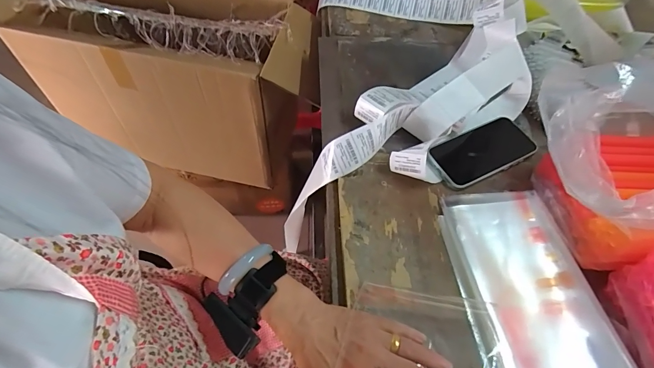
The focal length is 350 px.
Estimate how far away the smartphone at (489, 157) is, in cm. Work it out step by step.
Edge pixels: (440, 172), (524, 133)
Actual size parallel to the image plane ≈ 13.8 cm
Apparent size = √((524 − 440)² + (172 − 133)²) = 93 px
Depth = focal length × actual size / apparent size = 350 × 13.8 / 93 = 51.9 cm
